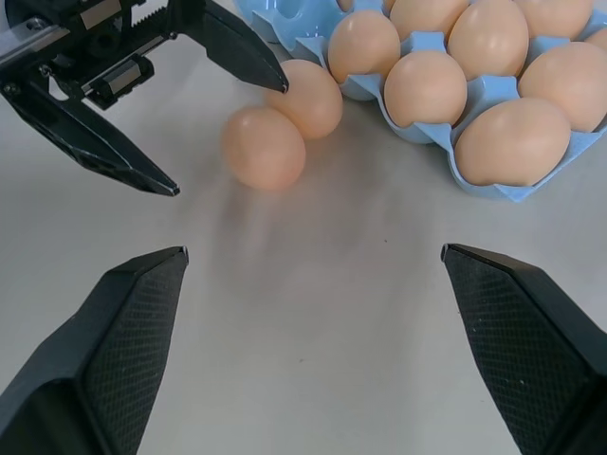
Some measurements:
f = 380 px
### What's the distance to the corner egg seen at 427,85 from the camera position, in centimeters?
Estimated at 17.9 centimeters.

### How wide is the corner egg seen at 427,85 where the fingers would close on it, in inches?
It's about 1.5 inches across.

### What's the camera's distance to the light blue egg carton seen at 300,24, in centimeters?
It's roughly 24.8 centimeters from the lens.

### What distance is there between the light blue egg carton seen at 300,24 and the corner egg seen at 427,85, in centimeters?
Roughly 11.4 centimeters in a straight line.

